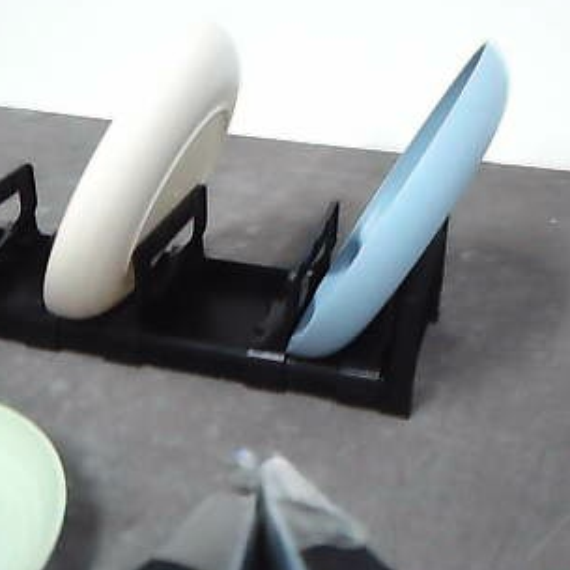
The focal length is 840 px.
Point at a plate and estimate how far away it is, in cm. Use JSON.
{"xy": [157, 152], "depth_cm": 42.3}
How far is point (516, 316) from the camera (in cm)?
54.4
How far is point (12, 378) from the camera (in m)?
0.494
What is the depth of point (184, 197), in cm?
52.5
